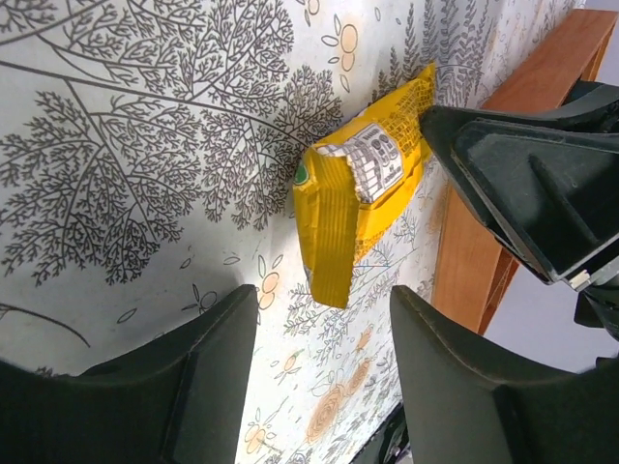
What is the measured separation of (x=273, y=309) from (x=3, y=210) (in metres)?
0.108

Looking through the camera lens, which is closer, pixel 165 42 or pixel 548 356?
pixel 165 42

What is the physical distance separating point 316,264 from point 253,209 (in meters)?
0.029

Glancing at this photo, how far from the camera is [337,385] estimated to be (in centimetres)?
26.9

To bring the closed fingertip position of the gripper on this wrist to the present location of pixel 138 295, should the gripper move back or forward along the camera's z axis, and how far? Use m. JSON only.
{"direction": "back", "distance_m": 0.033}

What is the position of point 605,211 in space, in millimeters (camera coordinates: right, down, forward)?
(130, -9, 174)

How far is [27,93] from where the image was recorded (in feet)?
0.260

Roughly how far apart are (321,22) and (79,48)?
7.9 cm

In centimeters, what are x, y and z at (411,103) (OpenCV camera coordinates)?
(4.4, -5.4, 17.5)

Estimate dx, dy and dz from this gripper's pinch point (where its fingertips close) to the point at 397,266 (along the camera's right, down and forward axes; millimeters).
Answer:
(55, 3, 134)

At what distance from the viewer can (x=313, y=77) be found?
5.61 inches

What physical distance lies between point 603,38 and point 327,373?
42.0cm

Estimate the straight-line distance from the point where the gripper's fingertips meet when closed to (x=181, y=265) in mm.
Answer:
51

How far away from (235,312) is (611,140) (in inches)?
6.48

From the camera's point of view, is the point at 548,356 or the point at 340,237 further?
the point at 548,356

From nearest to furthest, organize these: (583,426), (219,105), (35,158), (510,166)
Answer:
(583,426)
(35,158)
(219,105)
(510,166)

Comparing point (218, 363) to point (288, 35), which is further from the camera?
point (288, 35)

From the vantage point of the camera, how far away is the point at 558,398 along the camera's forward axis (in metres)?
0.043

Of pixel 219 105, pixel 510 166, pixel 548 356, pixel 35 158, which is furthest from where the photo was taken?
pixel 548 356

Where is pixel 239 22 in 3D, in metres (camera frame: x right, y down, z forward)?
(-0.018, -0.055, 0.111)

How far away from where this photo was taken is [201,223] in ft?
0.411

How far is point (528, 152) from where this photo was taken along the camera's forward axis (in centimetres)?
16.4

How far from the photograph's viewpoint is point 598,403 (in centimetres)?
3.8

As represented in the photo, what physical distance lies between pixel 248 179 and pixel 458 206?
225mm

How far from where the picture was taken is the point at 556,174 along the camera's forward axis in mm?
169

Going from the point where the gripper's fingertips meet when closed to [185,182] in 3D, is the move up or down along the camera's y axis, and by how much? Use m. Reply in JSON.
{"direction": "up", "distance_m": 0.034}

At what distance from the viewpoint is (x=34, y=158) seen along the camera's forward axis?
84mm
